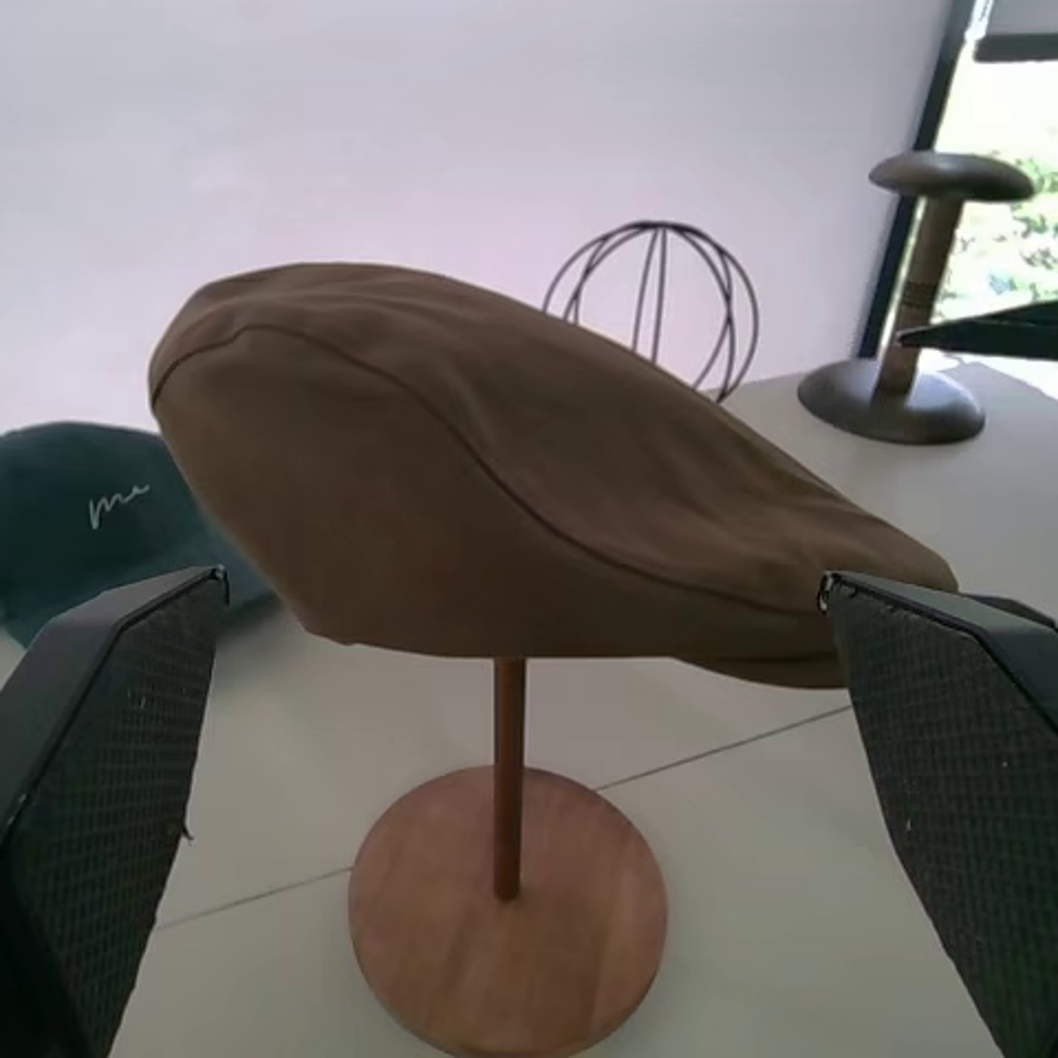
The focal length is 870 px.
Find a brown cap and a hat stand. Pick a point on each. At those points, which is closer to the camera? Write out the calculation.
Brown cap: pixel (452, 472), depth ≈ 17.8 cm
Hat stand: pixel (505, 898), depth ≈ 37.2 cm
Comparison: 17.8 < 37.2
Closer to the camera: brown cap
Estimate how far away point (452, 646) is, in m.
0.185
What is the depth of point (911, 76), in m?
0.884
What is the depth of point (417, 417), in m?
0.179
